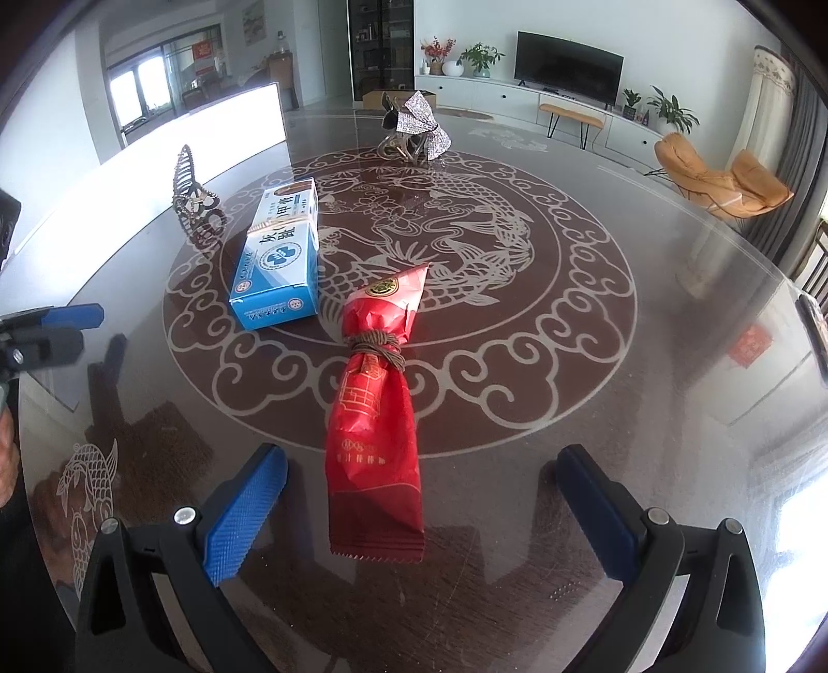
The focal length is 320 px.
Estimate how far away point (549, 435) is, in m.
0.119
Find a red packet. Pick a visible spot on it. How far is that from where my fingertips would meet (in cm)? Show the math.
Where the fingertips would meet: at (421, 443), depth ≈ 12.9 cm
Red packet: at (374, 414), depth ≈ 9.9 cm
Forward = object depth − fingertip depth = 9.9 − 12.9 = -3.0 cm
Right of the fingertips ≈ -1.5 cm
Down from the fingertips ≈ -1.8 cm
Straight-line distance = √(forward² + right² + down²) = √((-3.0)² + (-1.5)² + (-1.8)²) = 3.8 cm
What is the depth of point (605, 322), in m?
0.155
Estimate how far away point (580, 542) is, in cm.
9.3
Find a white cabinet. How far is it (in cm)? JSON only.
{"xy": [517, 101], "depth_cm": 191.3}
